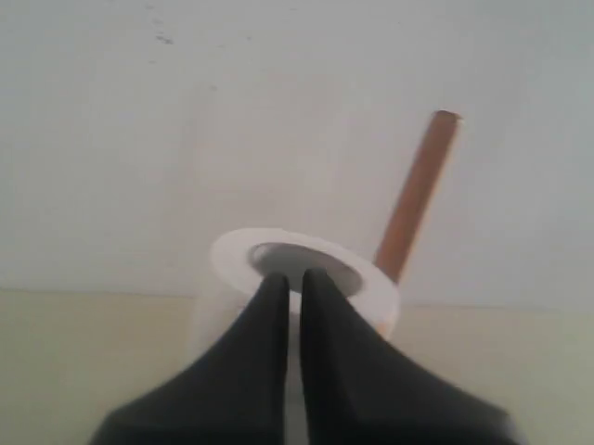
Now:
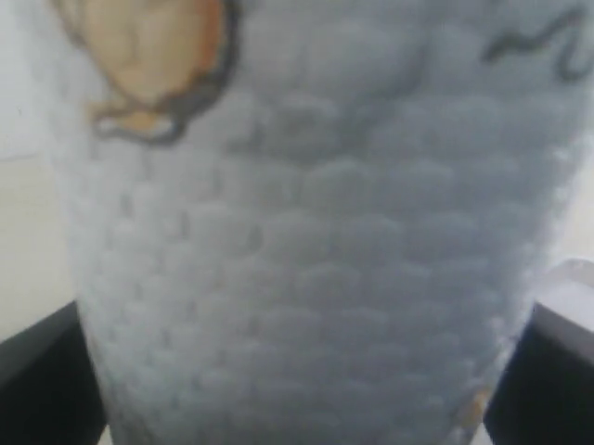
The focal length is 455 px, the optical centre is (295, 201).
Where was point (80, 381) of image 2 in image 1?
on the gripper
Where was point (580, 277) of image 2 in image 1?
out of view
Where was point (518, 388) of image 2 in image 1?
on the gripper
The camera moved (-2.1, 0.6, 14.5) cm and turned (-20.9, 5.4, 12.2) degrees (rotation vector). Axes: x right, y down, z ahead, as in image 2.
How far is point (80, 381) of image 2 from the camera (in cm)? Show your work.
In image 1: it moves with the camera, so can't triangulate
Depth ≈ 7.6 cm
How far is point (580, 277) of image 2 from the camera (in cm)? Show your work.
In image 1: out of view, so can't triangulate
Depth ≈ 35.0 cm
